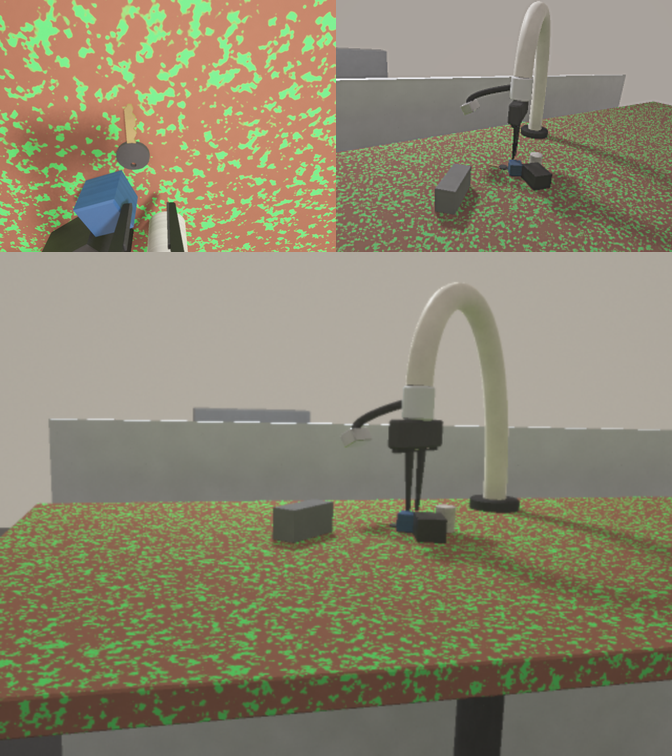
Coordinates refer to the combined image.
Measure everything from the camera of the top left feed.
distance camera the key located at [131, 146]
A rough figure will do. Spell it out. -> Fourteen centimetres
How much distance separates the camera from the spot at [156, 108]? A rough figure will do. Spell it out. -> Thirteen centimetres
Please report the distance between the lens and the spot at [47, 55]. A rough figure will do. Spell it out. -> Eleven centimetres
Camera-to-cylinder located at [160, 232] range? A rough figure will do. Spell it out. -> Sixteen centimetres
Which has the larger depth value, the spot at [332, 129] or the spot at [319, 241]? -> The spot at [319, 241]
